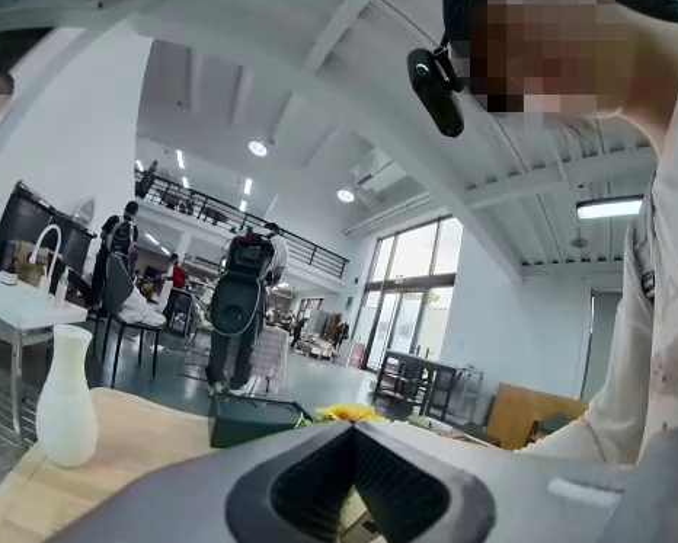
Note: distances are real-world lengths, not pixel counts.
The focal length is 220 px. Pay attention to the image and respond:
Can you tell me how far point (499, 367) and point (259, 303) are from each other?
135.00 inches

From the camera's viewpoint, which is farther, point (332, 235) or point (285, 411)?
point (332, 235)

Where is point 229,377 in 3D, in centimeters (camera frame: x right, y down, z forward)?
(-94.9, 87.1, 161.7)

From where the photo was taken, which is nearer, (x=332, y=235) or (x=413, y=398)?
(x=413, y=398)

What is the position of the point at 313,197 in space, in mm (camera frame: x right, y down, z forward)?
(-818, -2402, 7064)

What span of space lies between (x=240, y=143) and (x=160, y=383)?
721.8 centimetres

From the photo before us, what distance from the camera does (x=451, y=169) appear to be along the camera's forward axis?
1978 millimetres

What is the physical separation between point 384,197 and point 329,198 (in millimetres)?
1846

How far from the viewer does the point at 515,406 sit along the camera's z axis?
2096mm

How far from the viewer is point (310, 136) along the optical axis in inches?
224.24

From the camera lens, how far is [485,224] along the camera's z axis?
88.90 inches

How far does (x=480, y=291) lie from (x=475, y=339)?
0.870m

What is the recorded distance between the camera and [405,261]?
584.7 centimetres

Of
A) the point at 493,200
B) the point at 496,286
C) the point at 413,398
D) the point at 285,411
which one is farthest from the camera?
the point at 496,286

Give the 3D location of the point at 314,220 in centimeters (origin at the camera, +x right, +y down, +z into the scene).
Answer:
(-78.3, -167.6, 723.0)

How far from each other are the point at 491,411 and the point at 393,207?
520.5 cm

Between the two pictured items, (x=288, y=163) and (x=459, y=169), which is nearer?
(x=459, y=169)

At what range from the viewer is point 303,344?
5696mm

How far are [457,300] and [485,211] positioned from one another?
2.045 m

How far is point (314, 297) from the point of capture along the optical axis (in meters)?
7.156

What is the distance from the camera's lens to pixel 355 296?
6.594 m

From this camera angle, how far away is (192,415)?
0.421 m

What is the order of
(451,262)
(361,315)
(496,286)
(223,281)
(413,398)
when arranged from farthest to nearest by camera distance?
1. (361,315)
2. (451,262)
3. (496,286)
4. (413,398)
5. (223,281)
